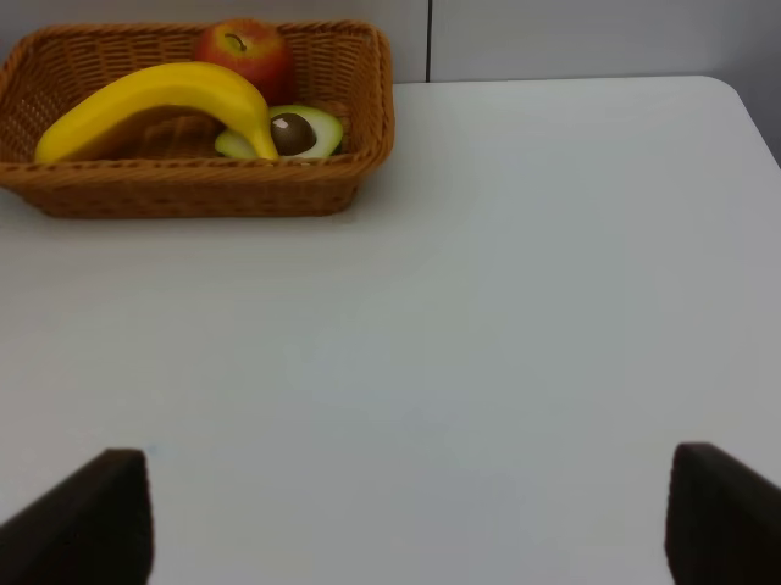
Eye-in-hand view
**Question:** Does the tan basket @ (169, 173) lie on the left-hand or right-hand side of the gripper?
(A) right
(B) left
**Answer:** B

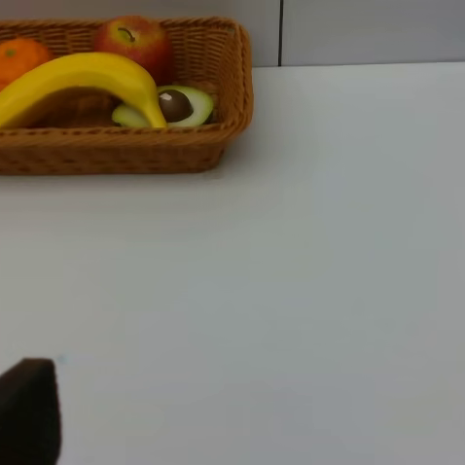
**Question:** Does the tan basket @ (76, 140) lie on the left-hand or right-hand side of the gripper?
(A) left
(B) right
**Answer:** A

